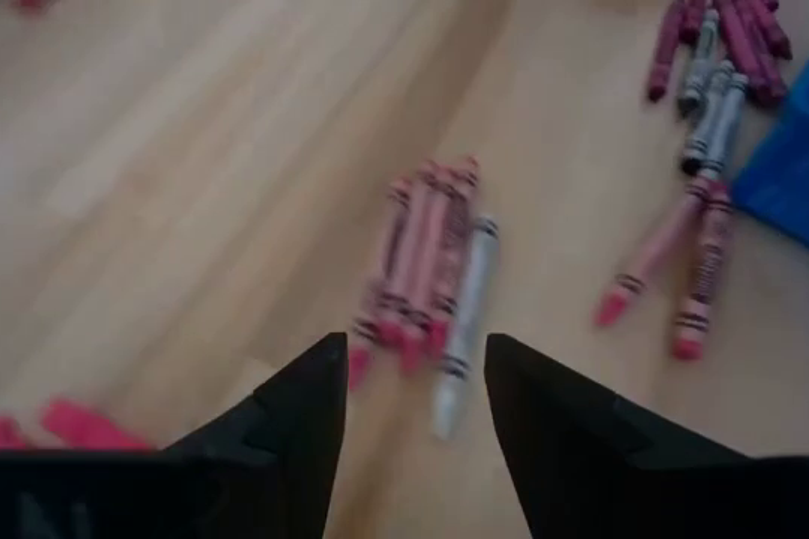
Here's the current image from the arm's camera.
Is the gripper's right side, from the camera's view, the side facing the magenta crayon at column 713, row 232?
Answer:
yes
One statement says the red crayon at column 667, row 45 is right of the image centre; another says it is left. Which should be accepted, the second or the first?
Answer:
the first
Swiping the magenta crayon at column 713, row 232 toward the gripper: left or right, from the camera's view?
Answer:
left
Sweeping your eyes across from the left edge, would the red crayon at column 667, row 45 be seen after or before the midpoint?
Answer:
after
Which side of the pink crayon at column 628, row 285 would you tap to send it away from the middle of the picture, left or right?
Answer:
left
